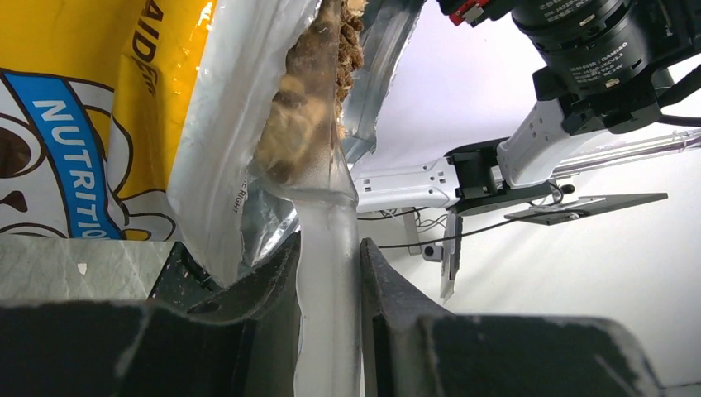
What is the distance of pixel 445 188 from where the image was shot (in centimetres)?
48.3

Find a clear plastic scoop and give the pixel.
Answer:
(302,124)

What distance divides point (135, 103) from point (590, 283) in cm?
157.2

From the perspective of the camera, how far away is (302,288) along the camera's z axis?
122mm

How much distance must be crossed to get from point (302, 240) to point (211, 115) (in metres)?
0.05

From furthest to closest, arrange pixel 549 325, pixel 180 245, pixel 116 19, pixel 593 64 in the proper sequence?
1. pixel 180 245
2. pixel 593 64
3. pixel 116 19
4. pixel 549 325

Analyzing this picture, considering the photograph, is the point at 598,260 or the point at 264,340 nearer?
the point at 264,340

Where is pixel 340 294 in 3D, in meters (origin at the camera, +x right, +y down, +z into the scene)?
(-0.003, 0.033, 0.125)

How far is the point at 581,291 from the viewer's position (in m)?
1.34

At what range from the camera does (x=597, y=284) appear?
1317 millimetres

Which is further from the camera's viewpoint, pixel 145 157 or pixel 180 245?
pixel 180 245

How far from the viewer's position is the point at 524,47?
651 mm

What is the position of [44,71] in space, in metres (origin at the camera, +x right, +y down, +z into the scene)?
(-0.098, -0.041, 0.113)

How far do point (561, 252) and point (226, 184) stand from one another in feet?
4.46

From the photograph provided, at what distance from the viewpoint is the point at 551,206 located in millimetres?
727

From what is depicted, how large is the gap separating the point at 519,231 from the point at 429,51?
30.31 inches

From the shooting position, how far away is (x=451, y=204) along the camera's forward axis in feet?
1.68

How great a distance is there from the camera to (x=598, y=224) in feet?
3.79
